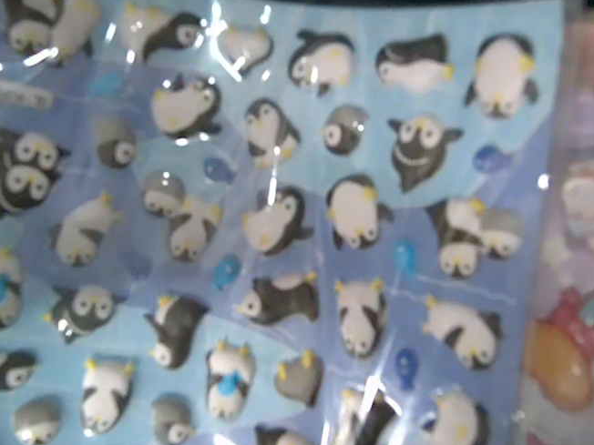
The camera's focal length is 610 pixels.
camera to the surface at (214, 36) distance pls
[metres] Roughly is fine. Digits only.

0.10

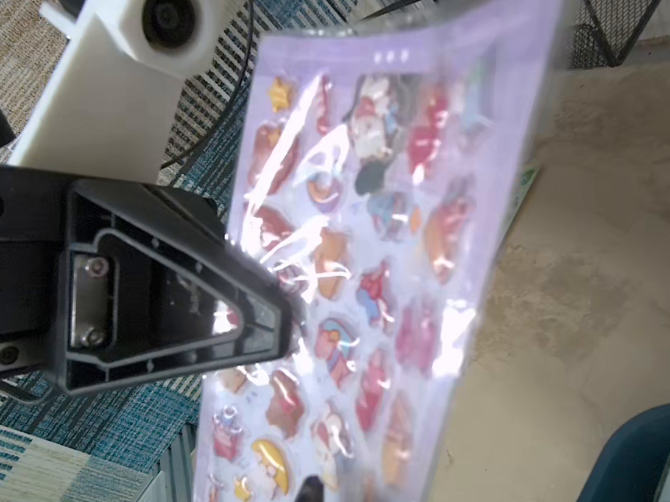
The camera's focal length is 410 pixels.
camera to the surface at (564, 316) distance pls
[metres] Roughly is fine. Digits only.

0.33

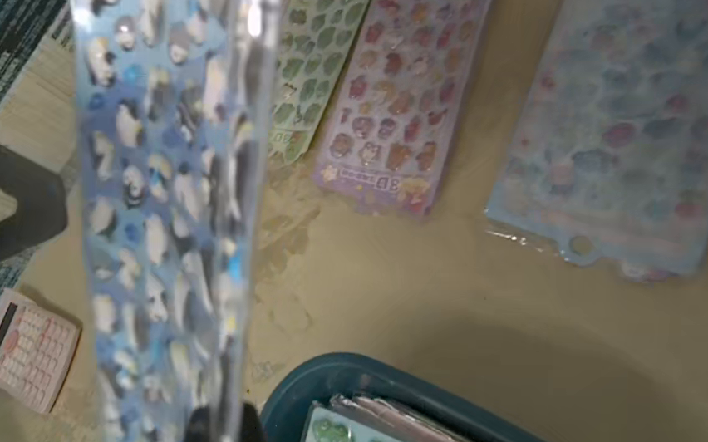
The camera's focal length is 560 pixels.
camera to the surface at (300, 376) distance pls
[metres] Roughly is fine. Digits only.

0.31

